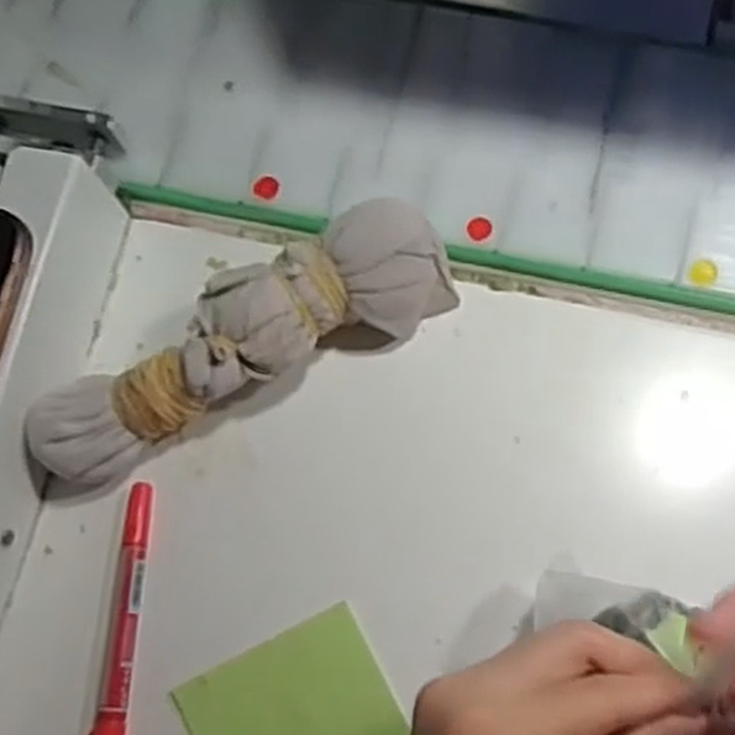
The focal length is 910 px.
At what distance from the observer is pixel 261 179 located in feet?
1.408

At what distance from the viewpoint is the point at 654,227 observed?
0.386 meters

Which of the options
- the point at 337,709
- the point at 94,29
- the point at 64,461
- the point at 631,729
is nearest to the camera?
the point at 631,729

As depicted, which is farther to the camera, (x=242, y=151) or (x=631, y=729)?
(x=242, y=151)

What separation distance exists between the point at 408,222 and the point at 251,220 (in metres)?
0.084

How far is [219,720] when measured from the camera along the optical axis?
0.353 m

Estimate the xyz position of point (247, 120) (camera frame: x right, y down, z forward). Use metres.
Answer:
(-0.049, -0.106, 0.447)

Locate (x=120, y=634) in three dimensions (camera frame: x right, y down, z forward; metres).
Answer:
(-0.097, 0.107, 0.369)

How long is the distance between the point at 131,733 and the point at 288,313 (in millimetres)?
175

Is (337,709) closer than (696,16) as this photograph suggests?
Yes

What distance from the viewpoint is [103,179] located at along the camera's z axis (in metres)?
0.433

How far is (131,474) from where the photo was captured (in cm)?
40.2

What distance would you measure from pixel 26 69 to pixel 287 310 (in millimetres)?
192

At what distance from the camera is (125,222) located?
0.438m

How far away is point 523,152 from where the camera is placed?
415 millimetres

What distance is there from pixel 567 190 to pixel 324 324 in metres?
0.120

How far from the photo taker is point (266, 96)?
0.452 m

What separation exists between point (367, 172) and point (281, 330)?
94 millimetres

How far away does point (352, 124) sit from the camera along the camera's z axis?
0.436m

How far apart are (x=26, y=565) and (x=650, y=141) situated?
0.319 m

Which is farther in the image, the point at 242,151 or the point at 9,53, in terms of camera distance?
the point at 9,53

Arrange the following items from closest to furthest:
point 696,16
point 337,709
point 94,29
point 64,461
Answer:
point 337,709 < point 64,461 < point 696,16 < point 94,29

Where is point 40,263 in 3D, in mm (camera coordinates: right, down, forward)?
(-124, -36, 396)
